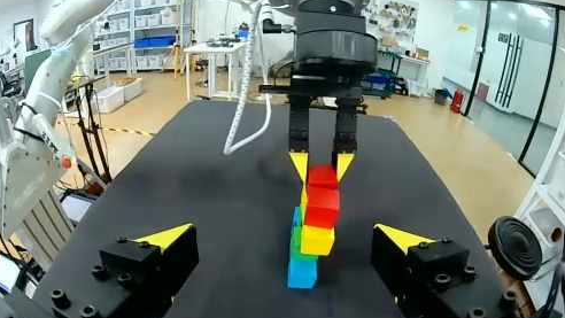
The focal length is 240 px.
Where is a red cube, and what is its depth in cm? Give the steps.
Location: (323, 200)
Endpoints: (321, 227), (324, 188)
Size in pixels = √((324 − 321)² + (227 − 188)²) = 39 px
Actual size ≈ 3.9 cm
Depth = focal length × actual size / size in pixels = 240 × 3.9 / 39 = 24.0 cm
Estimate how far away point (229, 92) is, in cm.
287.8
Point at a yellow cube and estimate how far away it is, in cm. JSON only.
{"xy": [317, 240], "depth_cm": 22.5}
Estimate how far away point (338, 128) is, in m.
0.261
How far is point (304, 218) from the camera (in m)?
0.228
